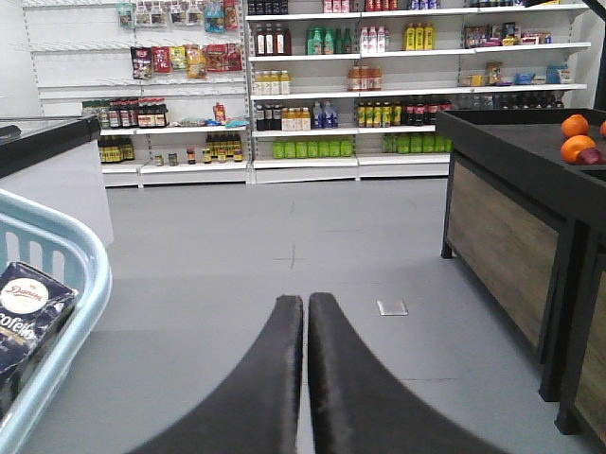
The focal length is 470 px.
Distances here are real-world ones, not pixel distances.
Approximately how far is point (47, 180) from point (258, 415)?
1589 millimetres

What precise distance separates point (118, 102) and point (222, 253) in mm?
2036

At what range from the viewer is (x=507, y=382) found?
1.521 meters

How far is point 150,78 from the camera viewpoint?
4000 millimetres

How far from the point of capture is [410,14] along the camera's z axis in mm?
3684

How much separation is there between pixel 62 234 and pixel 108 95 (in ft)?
13.707

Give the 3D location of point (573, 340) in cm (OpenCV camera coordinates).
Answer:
(70.6, 33.4, 122.2)

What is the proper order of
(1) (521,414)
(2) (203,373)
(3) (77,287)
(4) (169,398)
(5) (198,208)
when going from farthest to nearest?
1. (5) (198,208)
2. (2) (203,373)
3. (4) (169,398)
4. (1) (521,414)
5. (3) (77,287)

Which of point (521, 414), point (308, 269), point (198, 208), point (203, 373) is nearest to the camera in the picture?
point (521, 414)

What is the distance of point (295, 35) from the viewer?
3.920 meters

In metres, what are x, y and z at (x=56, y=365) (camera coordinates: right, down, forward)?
(-0.130, 0.083, 0.253)

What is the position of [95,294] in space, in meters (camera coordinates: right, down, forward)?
(-0.124, 0.051, 0.286)

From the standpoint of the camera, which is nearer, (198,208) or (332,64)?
(198,208)

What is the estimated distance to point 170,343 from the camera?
5.881 feet

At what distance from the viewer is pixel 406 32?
12.344 feet

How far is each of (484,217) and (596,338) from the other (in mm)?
787

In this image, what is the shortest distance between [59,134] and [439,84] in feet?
10.830

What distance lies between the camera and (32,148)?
1367 mm

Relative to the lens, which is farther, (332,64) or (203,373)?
(332,64)

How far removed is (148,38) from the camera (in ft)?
12.936

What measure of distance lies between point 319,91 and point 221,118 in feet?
2.903

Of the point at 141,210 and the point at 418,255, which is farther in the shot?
the point at 141,210

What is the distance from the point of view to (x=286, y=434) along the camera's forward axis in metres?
0.062
